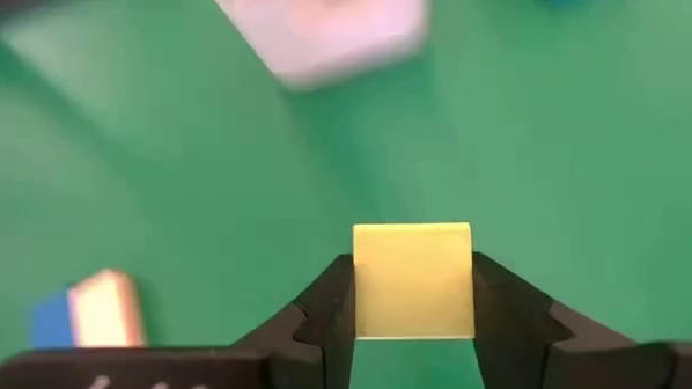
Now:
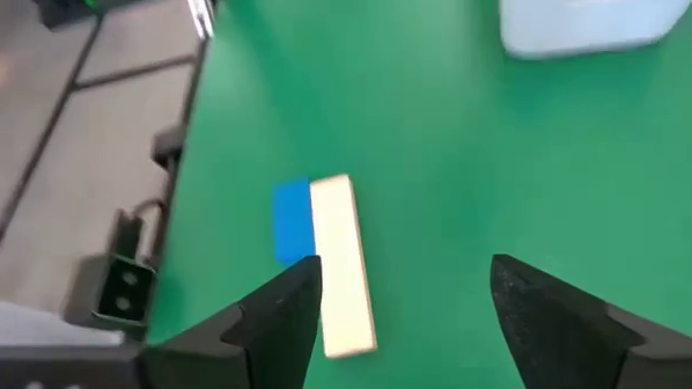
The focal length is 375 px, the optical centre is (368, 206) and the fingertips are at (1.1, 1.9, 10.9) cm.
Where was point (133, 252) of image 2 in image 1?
out of view
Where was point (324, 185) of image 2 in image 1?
[92, 291]
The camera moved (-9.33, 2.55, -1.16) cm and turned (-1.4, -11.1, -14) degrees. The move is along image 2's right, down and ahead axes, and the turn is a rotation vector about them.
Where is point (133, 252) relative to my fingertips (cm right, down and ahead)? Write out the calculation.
In image 1: out of view, so can't triangulate
Depth by eye ~ 27.4 cm
Right of the camera ~ -17.4 cm
Down from the camera ~ 3.5 cm
From the fingertips = (right, down, depth) - fingertips = (-17.4, 3.5, 27.4) - (1.1, 1.9, 10.9) = (-18.5, 1.6, 16.5) cm
Is that point where the fingertips would close? no
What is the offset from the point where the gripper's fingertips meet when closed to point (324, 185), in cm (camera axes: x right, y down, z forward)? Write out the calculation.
In image 1: (92, 291)
Lens distortion: small
With the camera's turn undone = (92, 291) rotated by (1.4, 11.1, 14) degrees = (182, 219)
Parallax in x = 182 - 324 = -142 px
Pixels from centre = 182 - 368 = -186 px
Depth = (focal length * move right - pixels from centre * move ahead) / parallax = (375 * (-9.33) - (-186) * (-1.16)) / (-142) = (-3498.75 - 215.76) / (-142) = -3714.51 / (-142) = 26.2 cm
Right of the camera = (x - centre x) * depth / focal length = (324 - 368) * 26.2 / 375 = -3.1 cm
Down from the camera = (y - centre y) * depth / focal length = (185 - 206) * 26.2 / 375 = -1.5 cm
From the fingertips = (right, down, depth) - fingertips = (-3.1, -1.5, 26.2) - (1.1, 1.9, 10.9) = (-4.2, -3.4, 15.3) cm
Is that point where the fingertips would close? no
